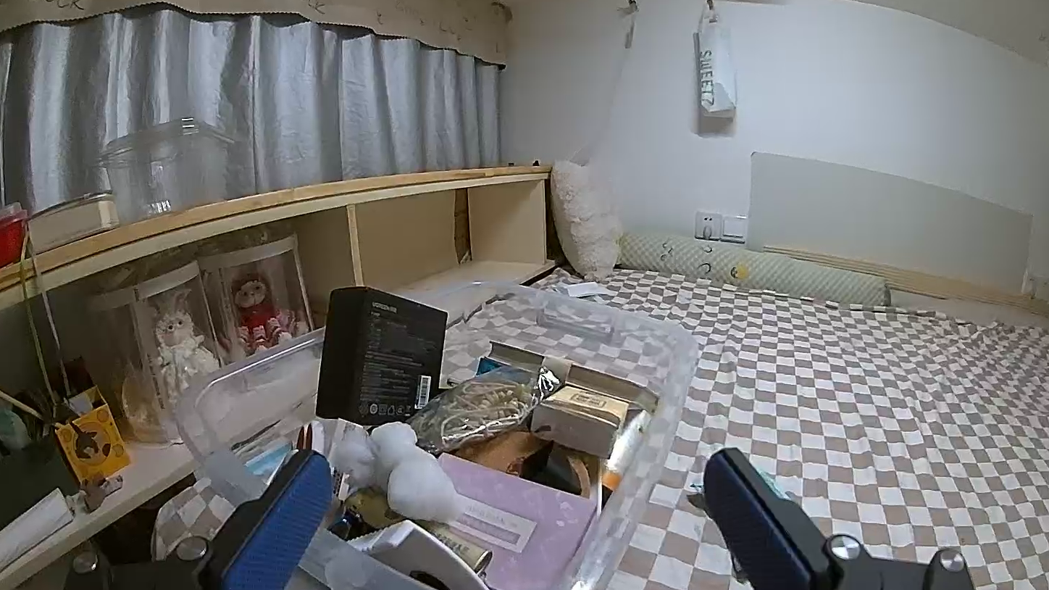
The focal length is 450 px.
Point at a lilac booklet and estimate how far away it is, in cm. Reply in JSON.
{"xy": [532, 526], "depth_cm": 19.9}
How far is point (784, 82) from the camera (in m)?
1.031
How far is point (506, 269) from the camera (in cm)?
123.9
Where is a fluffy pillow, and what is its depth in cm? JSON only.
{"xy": [589, 228], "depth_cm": 118.3}
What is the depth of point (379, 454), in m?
0.217
